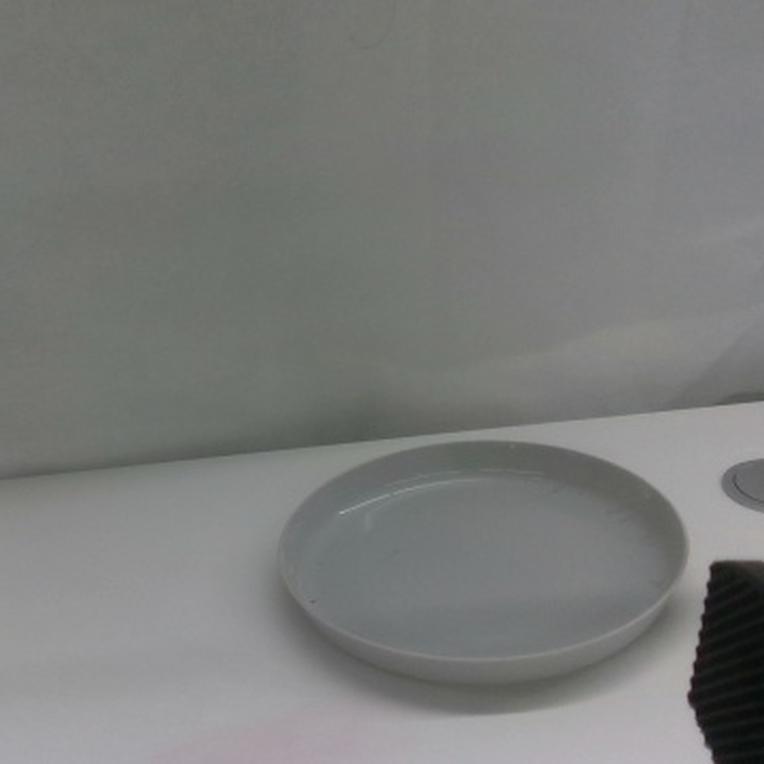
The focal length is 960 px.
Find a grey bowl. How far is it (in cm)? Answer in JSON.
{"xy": [487, 557], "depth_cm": 46.2}
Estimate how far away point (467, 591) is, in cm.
44.0
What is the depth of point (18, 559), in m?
0.533
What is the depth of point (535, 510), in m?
0.495
